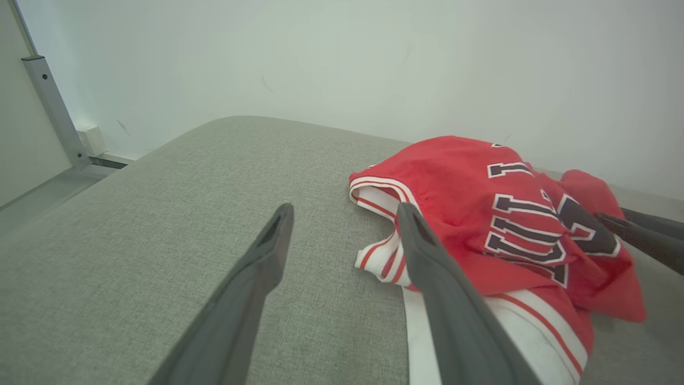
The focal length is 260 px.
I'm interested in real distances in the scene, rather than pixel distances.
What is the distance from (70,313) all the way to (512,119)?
2.432ft

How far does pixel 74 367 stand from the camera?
0.140 m

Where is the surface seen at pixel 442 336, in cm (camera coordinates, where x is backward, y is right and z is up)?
(-6.5, 2.5, -3.4)

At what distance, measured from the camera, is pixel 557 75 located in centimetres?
50.8

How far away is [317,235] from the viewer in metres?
0.235

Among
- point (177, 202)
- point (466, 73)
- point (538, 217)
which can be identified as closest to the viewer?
point (538, 217)

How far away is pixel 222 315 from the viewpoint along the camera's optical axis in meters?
0.062

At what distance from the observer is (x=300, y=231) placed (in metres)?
0.236

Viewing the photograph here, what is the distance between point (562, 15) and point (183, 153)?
705mm

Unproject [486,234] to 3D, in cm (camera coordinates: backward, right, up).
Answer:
(-18.4, 10.2, -2.2)

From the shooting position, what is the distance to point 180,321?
16.8 centimetres

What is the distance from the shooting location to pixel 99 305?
16.7 centimetres

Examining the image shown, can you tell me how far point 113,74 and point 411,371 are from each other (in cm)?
93.3

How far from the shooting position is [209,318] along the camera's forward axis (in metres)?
0.061

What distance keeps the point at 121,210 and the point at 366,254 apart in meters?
0.240

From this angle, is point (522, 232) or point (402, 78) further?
point (402, 78)

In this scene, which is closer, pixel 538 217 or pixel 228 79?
pixel 538 217

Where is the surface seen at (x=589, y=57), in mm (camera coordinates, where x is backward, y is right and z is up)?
(-482, 487, 292)

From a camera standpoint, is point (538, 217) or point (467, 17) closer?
point (538, 217)

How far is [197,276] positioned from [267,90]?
1.766 ft

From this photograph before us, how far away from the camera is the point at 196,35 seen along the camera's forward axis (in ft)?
1.865

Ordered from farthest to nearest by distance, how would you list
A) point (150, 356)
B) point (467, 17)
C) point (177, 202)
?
point (467, 17), point (177, 202), point (150, 356)

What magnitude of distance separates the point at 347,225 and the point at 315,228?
0.032m
